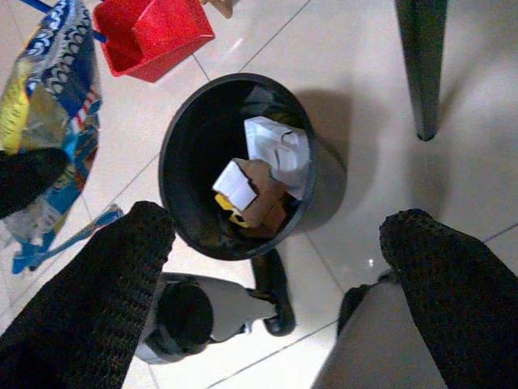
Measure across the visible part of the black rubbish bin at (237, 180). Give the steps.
True size ≈ 25.4 cm
Edges: (237, 74), (237, 259)
Size in pixels = 259 − 74 = 185 px
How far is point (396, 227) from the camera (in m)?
0.095
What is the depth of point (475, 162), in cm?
52.1
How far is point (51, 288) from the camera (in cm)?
6.2
